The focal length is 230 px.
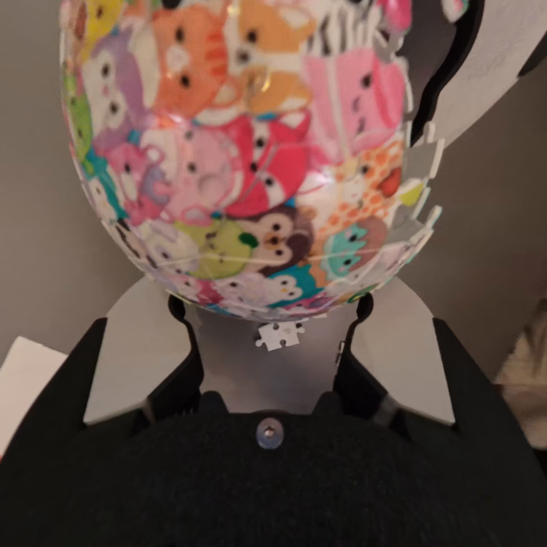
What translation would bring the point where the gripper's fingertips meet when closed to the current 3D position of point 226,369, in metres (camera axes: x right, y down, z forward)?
(-0.039, 0.093, 0.056)

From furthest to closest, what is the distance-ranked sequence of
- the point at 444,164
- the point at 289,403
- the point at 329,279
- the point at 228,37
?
the point at 289,403 > the point at 444,164 > the point at 329,279 > the point at 228,37

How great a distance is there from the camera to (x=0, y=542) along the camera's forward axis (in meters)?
0.04

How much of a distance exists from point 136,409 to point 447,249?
9.62 inches

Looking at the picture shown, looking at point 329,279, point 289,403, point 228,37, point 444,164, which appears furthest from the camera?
point 289,403

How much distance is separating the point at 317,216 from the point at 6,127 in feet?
0.68

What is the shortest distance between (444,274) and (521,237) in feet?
0.26

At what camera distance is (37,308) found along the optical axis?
0.542 ft

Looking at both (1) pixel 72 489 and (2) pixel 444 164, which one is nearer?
(1) pixel 72 489

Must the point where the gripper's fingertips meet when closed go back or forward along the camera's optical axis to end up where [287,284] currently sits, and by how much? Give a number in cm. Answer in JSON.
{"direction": "back", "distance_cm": 8.7}

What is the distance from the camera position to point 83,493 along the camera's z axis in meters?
0.04

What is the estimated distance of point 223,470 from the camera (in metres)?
0.04

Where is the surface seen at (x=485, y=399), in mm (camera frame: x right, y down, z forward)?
(54, 32, 59)

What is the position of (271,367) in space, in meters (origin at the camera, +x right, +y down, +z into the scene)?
(-0.002, 0.084, 0.205)

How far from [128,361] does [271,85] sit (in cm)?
7.7

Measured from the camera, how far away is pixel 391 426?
61 millimetres

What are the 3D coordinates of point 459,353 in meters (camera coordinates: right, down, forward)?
(0.057, 0.025, 0.071)

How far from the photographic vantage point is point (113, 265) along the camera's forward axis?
6.55 inches

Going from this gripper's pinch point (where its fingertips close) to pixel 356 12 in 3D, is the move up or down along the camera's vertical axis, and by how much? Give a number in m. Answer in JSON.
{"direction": "up", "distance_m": 0.032}

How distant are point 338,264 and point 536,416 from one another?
1.103ft

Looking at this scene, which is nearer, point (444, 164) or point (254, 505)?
point (254, 505)

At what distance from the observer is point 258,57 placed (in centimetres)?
3.6

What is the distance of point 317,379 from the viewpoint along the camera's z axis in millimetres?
215

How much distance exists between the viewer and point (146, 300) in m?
0.09

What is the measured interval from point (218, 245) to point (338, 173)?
0.092ft

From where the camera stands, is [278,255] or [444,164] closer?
[278,255]

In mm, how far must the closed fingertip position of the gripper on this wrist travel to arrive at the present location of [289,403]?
153
